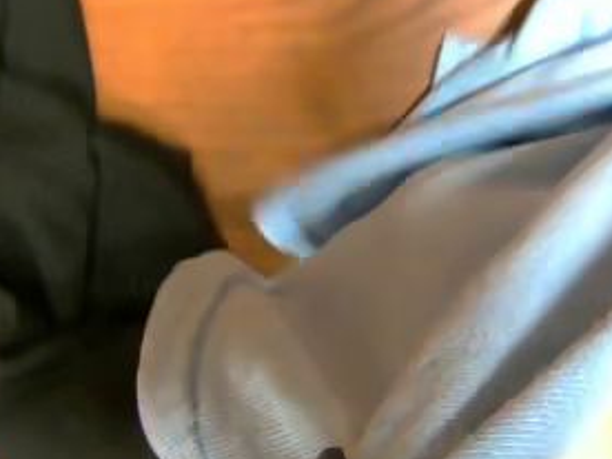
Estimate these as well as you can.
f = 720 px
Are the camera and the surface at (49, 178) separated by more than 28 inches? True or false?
False
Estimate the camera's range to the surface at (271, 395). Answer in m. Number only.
0.141
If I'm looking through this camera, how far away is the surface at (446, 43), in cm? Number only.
31.8
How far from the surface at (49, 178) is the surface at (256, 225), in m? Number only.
0.096
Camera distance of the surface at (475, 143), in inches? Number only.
11.8
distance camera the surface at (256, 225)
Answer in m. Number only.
0.356
